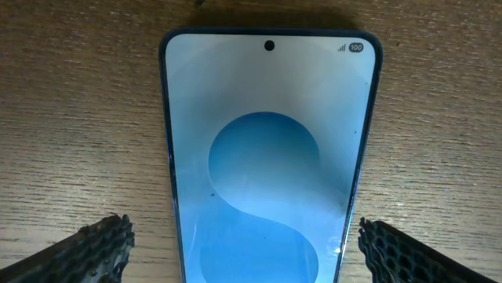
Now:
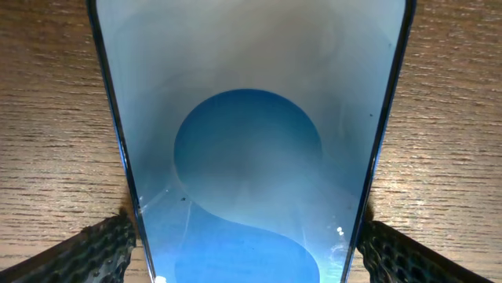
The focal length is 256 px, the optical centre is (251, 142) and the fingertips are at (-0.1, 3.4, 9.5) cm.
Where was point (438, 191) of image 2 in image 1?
[412, 194]
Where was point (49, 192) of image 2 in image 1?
[105, 188]
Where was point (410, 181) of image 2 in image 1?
[390, 185]
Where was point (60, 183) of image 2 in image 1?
[114, 181]
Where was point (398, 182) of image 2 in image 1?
[381, 186]
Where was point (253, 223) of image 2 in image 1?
[265, 216]
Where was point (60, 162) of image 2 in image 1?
[117, 164]
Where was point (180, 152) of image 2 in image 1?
[213, 157]
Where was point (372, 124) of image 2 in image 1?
[356, 139]
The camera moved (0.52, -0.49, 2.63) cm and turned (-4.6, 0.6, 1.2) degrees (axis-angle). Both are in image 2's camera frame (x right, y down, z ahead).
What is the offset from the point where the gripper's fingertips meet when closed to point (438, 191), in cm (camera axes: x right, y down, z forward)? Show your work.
In image 1: (412, 194)
Lens distortion: small
Without the rotation = (412, 194) rotated by (4.6, -0.6, -1.2) degrees = (407, 169)
Shift in x = 407 − 438 = -31 px
Pixels from centre = 407 − 251 = 156 px
Depth = (focal length × move right − pixels from centre × move ahead) ÷ shift = (256 × 0.52 − 156 × 2.63) ÷ (-31) = (133.12 − 410.28) ÷ (-31) = -277.16 ÷ (-31) = 8.9 cm
Right of the camera = (x − centre x) × depth ÷ focal length = (438 − 251) × 8.9 ÷ 256 = 6.5 cm
Down from the camera = (y − centre y) × depth ÷ focal length = (191 − 142) × 8.9 ÷ 256 = 1.7 cm
From the fingertips = (right, down, depth) − fingertips = (6.5, 1.7, 8.9) − (-0.1, 3.4, 9.5) = (6.6, -1.7, -0.6) cm
Is that point where the fingertips would close? no
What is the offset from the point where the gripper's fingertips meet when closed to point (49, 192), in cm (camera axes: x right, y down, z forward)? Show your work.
In image 1: (105, 188)
Lens distortion: small
Without the rotation = (105, 188) rotated by (4.6, -0.6, -1.2) degrees = (104, 170)
Shift in x = 104 − 49 = 55 px
Pixels from centre = 104 − 251 = -147 px
Depth = (focal length × move right − pixels from centre × move ahead) ÷ shift = (256 × 0.52 − (-147) × 2.63) ÷ 55 = (133.12 − (-386.61)) ÷ 55 = 519.73 ÷ 55 = 9.4 cm
Right of the camera ≈ -7.6 cm
Down from the camera ≈ 1.9 cm
From the fingertips = (right, down, depth) − fingertips = (-7.6, 1.9, 9.4) − (-0.1, 3.4, 9.5) = (-7.5, -1.5, -0.1) cm
Is that point where the fingertips would close? no
